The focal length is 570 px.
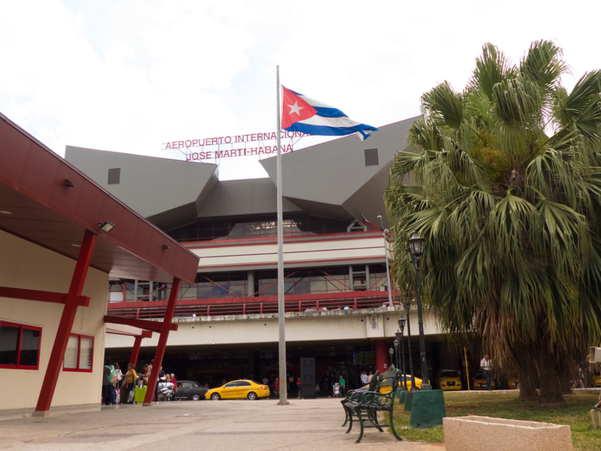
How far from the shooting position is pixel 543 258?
1282 cm

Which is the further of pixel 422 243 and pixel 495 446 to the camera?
pixel 422 243

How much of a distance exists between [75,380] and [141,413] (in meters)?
3.50

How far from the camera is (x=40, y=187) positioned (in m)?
11.7

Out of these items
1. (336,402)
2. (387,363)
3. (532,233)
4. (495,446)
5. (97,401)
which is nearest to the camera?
(495,446)

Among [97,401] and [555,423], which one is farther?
[97,401]

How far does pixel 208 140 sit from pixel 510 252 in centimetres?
4439

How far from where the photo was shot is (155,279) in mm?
21609

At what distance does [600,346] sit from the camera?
12.4 m

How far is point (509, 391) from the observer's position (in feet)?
90.5

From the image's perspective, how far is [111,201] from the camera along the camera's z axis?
14.7m

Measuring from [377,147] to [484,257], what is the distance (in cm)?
3575

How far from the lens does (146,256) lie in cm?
1741

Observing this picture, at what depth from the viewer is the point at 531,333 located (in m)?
12.6

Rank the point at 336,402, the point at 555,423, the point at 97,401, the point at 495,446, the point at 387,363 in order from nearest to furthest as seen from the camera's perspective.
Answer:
the point at 495,446, the point at 555,423, the point at 97,401, the point at 336,402, the point at 387,363

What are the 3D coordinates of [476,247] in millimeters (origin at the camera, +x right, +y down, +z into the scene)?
(4059, 516, 13109)

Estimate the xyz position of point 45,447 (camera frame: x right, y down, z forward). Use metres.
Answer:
(-3.69, 3.22, 8.26)

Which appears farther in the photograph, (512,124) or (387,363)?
(387,363)

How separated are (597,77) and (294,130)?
38.6 ft

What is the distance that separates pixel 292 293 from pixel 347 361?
24.2ft

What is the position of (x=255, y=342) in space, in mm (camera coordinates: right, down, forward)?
(-3037, 7785, 38062)

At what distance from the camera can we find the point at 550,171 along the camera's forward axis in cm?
1286

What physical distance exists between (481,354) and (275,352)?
32064 millimetres
